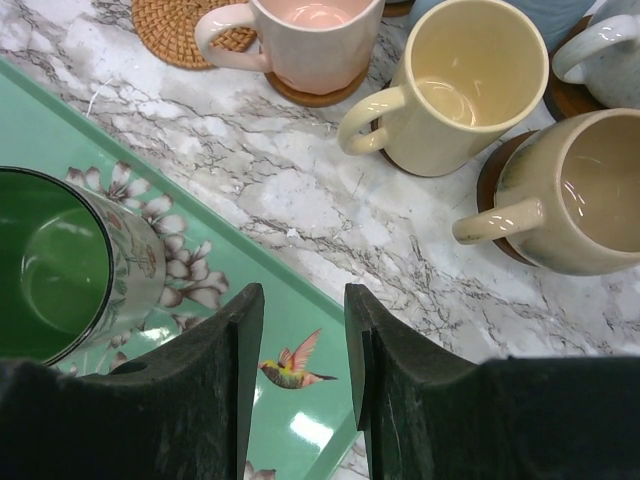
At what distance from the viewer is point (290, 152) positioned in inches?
12.38

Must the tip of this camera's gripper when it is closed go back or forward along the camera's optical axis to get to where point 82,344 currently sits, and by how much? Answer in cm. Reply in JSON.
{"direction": "forward", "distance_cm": 3.7}

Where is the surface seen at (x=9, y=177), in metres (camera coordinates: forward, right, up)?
(0.191, -0.153, 0.032)

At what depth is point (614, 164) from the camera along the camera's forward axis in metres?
0.261

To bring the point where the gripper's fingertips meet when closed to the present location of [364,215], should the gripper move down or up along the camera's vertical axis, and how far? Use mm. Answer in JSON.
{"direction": "up", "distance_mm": 39}

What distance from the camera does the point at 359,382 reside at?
10.6cm

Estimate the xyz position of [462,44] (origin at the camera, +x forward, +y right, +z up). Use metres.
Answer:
(0.250, 0.090, 0.126)

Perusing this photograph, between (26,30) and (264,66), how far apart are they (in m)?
0.206

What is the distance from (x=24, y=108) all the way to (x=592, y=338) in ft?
1.589

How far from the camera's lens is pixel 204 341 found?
9.0 centimetres

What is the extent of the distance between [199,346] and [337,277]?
0.733 ft

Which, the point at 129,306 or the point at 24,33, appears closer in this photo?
the point at 129,306

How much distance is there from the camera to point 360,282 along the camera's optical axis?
0.306m

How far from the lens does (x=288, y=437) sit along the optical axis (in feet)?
0.953

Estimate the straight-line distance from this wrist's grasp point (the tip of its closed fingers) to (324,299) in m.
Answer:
0.145

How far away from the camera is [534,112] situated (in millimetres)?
322

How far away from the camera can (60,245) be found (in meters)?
0.261

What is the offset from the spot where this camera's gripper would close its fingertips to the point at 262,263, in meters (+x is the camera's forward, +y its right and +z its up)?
(0.151, -0.038, 0.002)

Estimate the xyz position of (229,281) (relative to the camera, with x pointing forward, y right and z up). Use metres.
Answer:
(0.300, -0.070, -0.030)

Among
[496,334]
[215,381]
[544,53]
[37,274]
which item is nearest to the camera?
[215,381]

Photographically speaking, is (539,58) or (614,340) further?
(614,340)

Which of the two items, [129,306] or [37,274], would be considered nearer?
[129,306]

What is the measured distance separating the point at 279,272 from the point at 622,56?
27.7 cm

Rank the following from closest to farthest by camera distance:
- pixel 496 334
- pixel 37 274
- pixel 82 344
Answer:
pixel 82 344 → pixel 37 274 → pixel 496 334

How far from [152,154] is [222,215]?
0.075 meters

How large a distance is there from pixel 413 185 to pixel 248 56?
15.7 cm

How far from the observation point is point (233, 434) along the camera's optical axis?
3.71 inches
